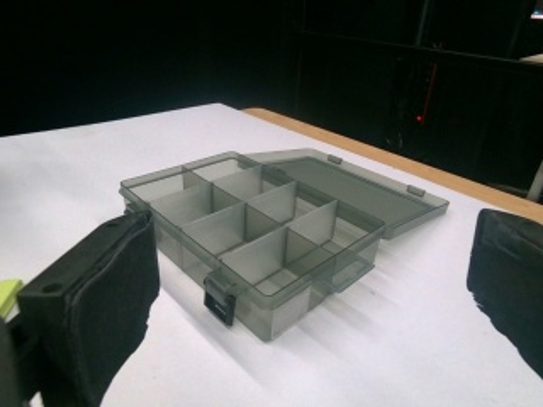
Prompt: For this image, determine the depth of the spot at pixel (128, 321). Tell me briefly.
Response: Around 7.7cm.

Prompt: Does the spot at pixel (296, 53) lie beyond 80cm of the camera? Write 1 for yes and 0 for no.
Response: 1

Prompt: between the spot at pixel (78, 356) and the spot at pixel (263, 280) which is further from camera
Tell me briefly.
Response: That's the spot at pixel (263, 280).

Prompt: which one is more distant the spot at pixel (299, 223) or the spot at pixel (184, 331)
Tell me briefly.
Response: The spot at pixel (299, 223) sits farther back.

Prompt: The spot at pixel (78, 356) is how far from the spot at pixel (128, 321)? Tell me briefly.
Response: It's about 1.6cm.

